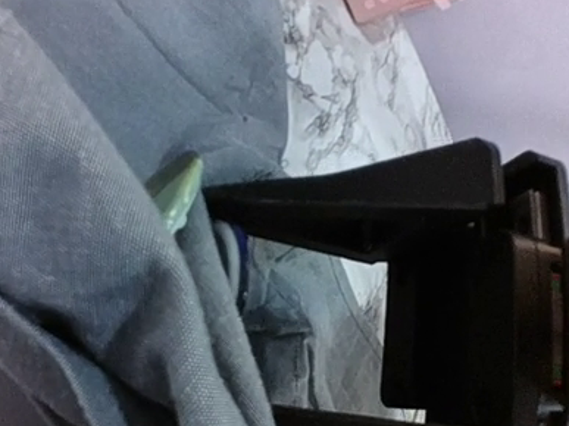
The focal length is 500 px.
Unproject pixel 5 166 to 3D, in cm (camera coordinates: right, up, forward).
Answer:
(-5.0, 0.9, 8.0)

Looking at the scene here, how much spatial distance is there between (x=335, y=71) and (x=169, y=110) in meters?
0.212

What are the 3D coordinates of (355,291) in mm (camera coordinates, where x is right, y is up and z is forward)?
(53, -58, 366)

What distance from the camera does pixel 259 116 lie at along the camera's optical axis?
265mm

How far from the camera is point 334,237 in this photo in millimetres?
160

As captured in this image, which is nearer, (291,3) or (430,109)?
(291,3)

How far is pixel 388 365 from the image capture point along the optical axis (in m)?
0.166

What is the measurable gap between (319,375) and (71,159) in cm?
25.0

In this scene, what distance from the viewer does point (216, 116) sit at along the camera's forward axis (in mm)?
247

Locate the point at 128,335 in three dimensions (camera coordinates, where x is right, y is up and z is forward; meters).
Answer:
(-0.028, -0.022, 0.086)

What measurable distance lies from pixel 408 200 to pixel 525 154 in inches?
1.81

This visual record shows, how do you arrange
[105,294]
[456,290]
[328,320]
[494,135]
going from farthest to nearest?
[494,135] > [328,320] > [456,290] > [105,294]

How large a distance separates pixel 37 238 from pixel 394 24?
558mm

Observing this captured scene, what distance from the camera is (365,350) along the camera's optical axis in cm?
36.2

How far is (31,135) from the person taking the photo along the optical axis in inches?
3.16

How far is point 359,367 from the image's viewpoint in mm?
349

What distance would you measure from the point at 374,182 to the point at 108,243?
0.070 metres

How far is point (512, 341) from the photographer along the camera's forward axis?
11.4 centimetres

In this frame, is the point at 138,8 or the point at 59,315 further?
the point at 138,8

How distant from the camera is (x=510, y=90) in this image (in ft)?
2.045

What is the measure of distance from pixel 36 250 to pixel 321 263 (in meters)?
0.257

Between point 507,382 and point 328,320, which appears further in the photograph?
point 328,320

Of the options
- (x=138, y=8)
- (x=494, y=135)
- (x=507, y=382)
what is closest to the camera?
(x=507, y=382)
